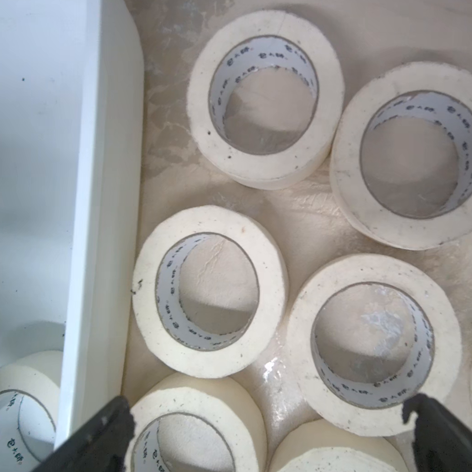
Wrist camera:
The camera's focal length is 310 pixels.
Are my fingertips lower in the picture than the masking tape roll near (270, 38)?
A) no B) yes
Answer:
B
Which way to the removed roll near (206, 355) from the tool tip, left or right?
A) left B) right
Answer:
A
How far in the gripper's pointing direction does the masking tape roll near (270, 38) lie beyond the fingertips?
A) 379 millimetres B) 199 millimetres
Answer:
B
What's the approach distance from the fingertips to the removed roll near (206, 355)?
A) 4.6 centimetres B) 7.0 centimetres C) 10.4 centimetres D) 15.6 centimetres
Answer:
C
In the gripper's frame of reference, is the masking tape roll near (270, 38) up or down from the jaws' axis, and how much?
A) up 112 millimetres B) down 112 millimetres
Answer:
A
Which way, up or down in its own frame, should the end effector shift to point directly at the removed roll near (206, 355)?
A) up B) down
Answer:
B
